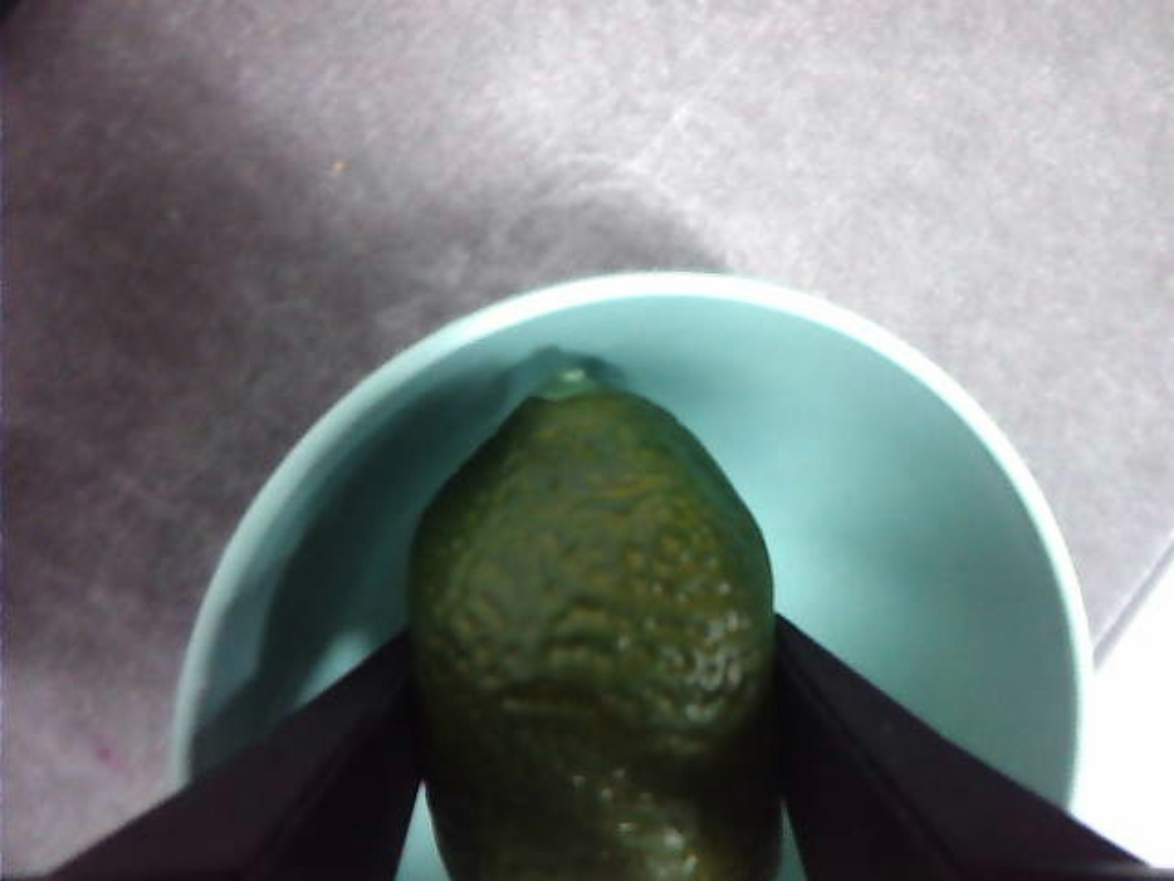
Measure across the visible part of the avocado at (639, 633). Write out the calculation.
Actual span ≈ 4.2 cm
Edges: (411, 642), (772, 628)
Apparent span = √((772 − 411)² + (642 − 628)²) = 361 px
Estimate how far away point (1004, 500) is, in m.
0.124
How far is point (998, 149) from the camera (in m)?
0.178
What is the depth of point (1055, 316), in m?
0.181
